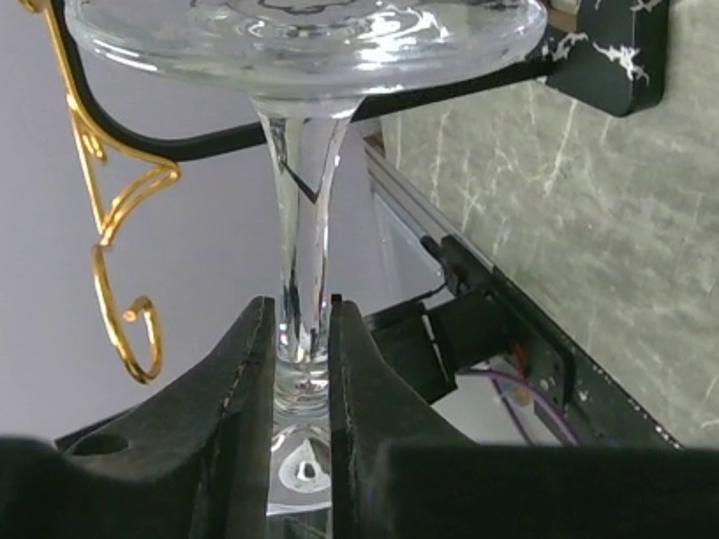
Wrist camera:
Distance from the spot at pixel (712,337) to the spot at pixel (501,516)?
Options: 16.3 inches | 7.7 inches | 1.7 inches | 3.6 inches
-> 16.3 inches
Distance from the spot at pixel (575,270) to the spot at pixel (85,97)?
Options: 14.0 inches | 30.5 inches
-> 14.0 inches
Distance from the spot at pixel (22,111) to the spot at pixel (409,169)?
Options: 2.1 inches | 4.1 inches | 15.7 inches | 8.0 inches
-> 15.7 inches
